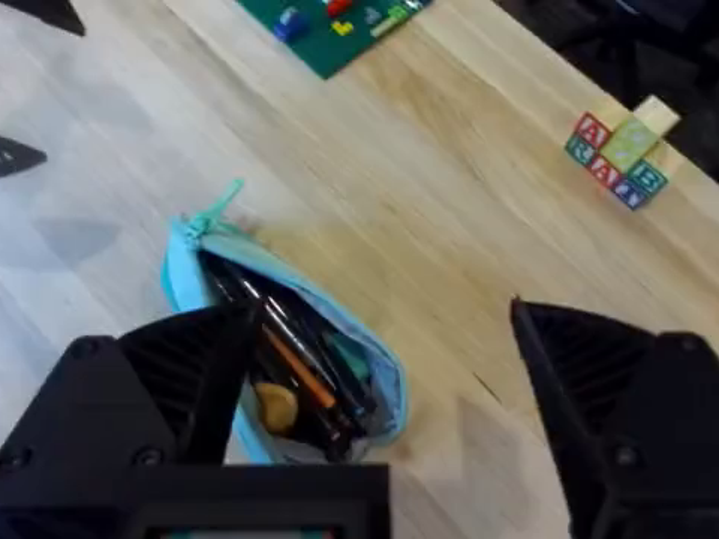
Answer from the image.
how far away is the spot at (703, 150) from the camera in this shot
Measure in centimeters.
158.6 centimeters from the camera.
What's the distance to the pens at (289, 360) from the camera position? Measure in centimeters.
It's 40.6 centimeters away.
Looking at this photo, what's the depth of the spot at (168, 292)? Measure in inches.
Estimated at 17.7 inches.
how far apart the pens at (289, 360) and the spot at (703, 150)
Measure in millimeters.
1651 millimeters
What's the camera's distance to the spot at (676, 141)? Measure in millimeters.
Somewhere near 1591 millimeters.
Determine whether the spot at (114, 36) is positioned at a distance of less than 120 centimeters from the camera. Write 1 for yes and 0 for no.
1
